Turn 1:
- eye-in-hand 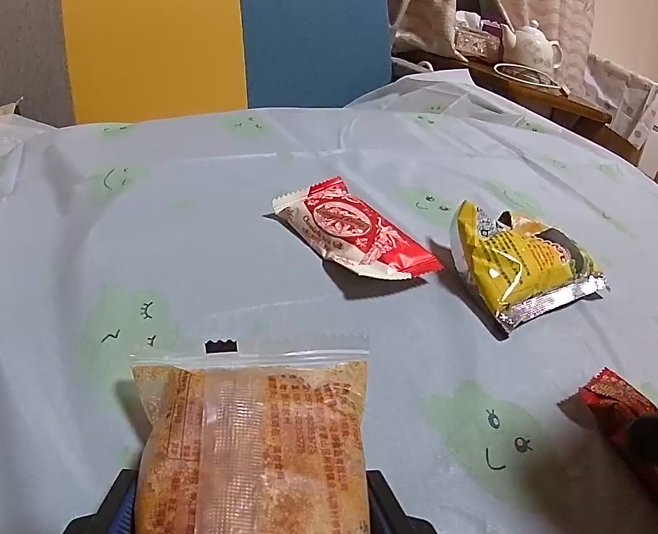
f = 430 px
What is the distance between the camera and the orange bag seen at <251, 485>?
3.4 inches.
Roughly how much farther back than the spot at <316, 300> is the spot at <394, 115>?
11.4 inches.
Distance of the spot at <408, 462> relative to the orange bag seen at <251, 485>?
2.4 inches.
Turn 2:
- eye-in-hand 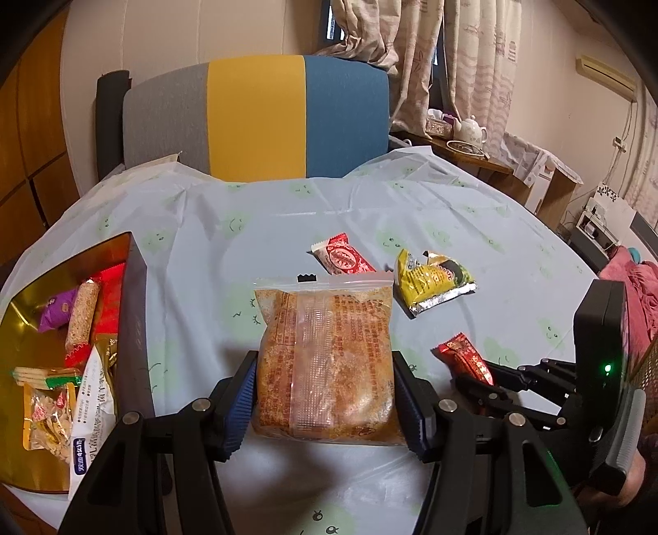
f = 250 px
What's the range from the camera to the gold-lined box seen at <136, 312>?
7.4 inches.
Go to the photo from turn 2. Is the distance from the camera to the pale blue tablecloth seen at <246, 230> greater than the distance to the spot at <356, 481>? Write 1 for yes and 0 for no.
1
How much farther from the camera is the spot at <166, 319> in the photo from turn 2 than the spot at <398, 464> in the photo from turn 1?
3.4 inches.
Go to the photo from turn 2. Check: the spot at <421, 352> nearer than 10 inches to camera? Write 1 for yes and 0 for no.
1
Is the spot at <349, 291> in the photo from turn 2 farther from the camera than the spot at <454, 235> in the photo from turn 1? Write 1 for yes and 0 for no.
0
